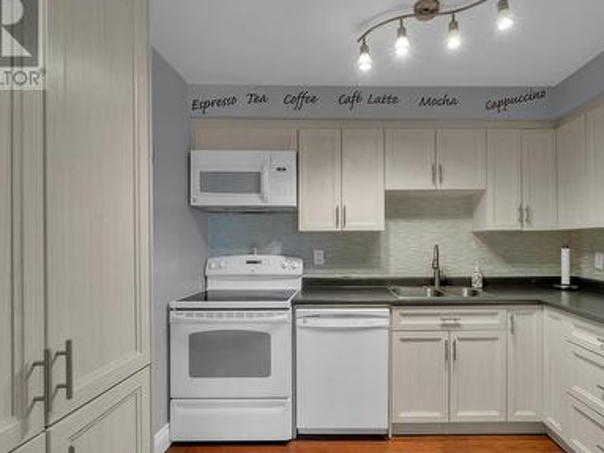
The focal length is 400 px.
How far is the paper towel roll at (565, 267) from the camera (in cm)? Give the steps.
Opposite edges: (565, 245), (565, 289)
Physical span ≈ 33.1 cm
Span in pixels = 289 − 245 = 44 px
Distance = focal length × physical span ÷ span in pixels = 400 × 33.1 ÷ 44 = 300.9 cm
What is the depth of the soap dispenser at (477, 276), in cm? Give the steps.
Opposite edges: (477, 262), (477, 291)
Physical span ≈ 22.7 cm
Span in pixels = 291 − 262 = 29 px
Distance = focal length × physical span ÷ span in pixels = 400 × 22.7 ÷ 29 = 313.1 cm
